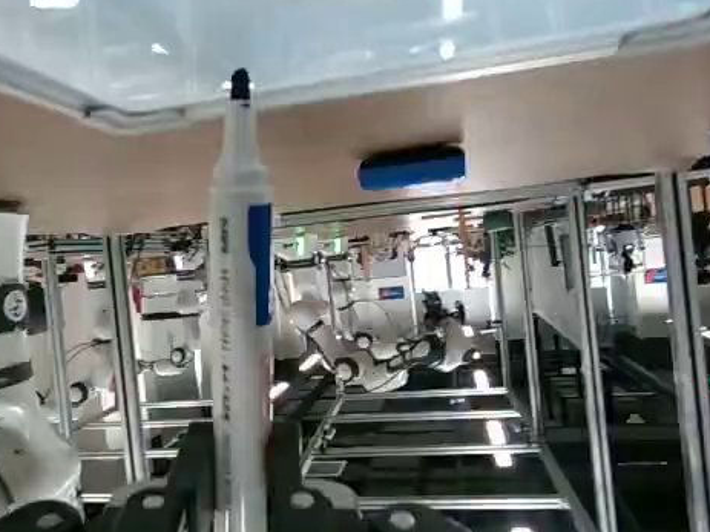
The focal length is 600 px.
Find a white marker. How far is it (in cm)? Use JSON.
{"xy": [238, 193], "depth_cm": 13.6}
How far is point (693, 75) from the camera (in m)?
0.358
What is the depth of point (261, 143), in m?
0.450
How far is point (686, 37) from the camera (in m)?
0.252
